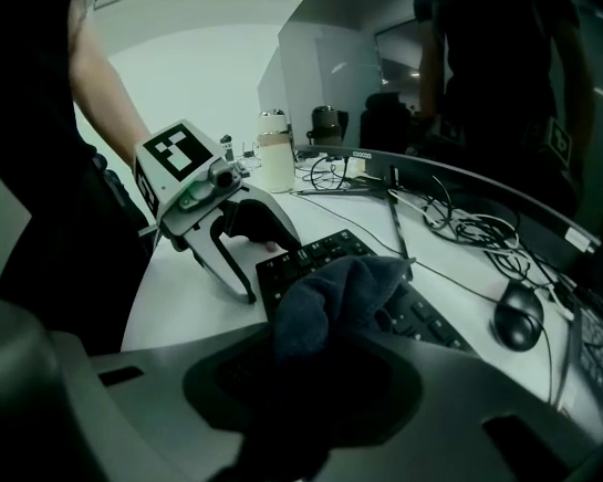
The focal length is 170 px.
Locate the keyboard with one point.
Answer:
(420, 317)

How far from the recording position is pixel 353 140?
0.841 feet

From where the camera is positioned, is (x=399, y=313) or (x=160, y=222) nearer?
(x=399, y=313)

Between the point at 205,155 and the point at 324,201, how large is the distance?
260mm

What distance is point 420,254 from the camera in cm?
19.7

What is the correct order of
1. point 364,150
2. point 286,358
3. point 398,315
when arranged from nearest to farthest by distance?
point 286,358 < point 398,315 < point 364,150

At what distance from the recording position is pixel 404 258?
188 mm

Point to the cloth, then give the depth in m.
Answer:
[332,293], 0.102 m

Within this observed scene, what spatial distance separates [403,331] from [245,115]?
1817mm

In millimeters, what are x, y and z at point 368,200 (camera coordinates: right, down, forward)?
(144, -87, 335)

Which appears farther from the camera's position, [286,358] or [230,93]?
[230,93]

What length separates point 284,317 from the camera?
0.089 metres

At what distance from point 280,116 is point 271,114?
22 mm

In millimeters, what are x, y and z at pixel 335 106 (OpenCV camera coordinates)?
(62, -248, 254)

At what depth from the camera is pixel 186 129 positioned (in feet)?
0.431

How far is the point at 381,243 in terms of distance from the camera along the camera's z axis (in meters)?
0.223

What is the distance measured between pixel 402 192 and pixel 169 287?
49.9 centimetres

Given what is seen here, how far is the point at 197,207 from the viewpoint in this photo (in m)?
0.149

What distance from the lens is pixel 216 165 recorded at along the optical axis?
0.152 metres
